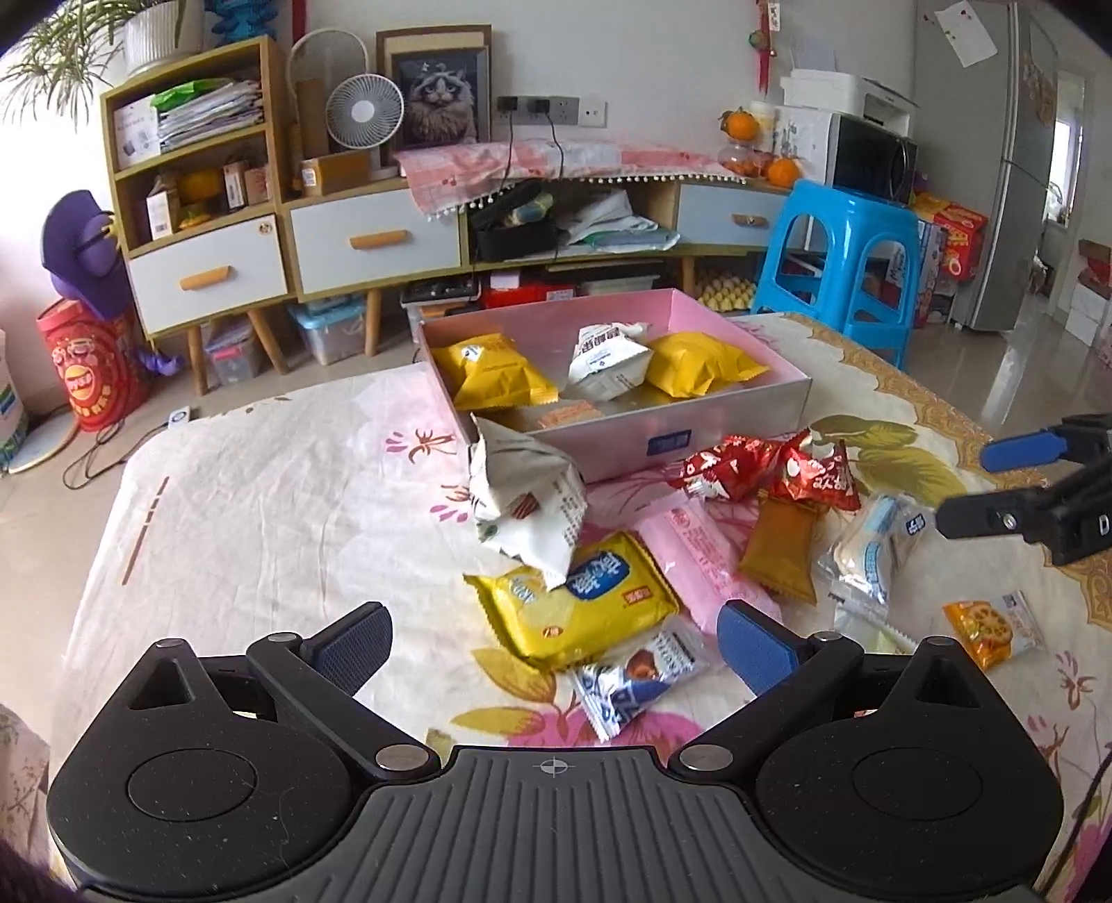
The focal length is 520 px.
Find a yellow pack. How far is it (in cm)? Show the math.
Position in the image: (577, 603)
Edges: (492, 630), (667, 580)
Apparent size = √((667 − 492)² + (630 − 580)²) = 182 px
Actual size ≈ 8.6 cm
Distance from the camera = focal length × actual size ÷ apparent size = 520 × 8.6 ÷ 182 = 24.6 cm
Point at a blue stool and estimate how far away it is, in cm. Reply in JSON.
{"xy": [841, 257], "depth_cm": 97.5}
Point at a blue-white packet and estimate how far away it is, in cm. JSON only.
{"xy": [632, 680], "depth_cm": 20.1}
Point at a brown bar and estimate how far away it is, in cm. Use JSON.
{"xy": [785, 549], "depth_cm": 24.6}
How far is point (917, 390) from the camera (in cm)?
44.1
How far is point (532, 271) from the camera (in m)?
1.190
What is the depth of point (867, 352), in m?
0.507
